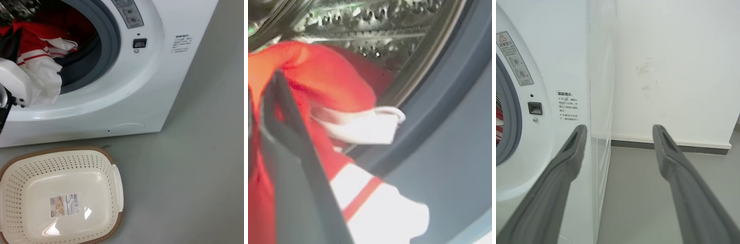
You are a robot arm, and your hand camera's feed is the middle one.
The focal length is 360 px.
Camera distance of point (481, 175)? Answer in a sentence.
The estimated depth of point (481, 175) from the camera is 9.0 inches.

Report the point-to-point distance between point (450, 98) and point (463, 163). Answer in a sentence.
The direct distance between point (450, 98) and point (463, 163) works out to 1.6 inches.

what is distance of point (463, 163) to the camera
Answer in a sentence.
Looking through the camera, point (463, 163) is about 9.4 inches away.

